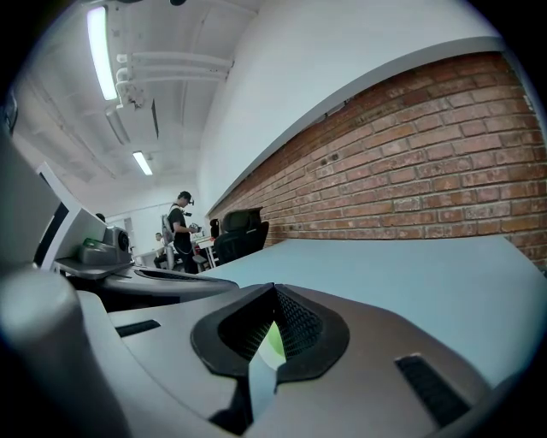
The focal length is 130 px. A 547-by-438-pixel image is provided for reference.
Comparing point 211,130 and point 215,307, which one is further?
point 211,130

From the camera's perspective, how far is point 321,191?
0.691 m

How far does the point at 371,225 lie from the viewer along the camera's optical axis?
1.667 feet

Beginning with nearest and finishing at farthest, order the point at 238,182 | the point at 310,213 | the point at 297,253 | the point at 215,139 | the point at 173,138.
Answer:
the point at 297,253
the point at 310,213
the point at 238,182
the point at 215,139
the point at 173,138

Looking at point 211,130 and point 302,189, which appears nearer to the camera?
point 302,189

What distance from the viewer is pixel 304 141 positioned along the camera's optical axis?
696mm

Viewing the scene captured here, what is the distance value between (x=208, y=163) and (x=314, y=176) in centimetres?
227.0

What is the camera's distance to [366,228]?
0.530m

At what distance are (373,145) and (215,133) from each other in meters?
1.966

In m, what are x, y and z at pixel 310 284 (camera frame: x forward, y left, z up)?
(0.346, -0.104, -0.188)

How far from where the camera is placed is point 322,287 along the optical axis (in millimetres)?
316

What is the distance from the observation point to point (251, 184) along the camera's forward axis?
4.299ft

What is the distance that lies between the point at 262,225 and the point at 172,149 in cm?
328.0

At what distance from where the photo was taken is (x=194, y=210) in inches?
146.99

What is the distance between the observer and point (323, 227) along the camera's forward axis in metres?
0.729

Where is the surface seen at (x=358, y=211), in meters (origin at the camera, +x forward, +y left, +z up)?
(0.548, -0.396, 0.038)

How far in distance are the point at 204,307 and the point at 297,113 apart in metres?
0.765
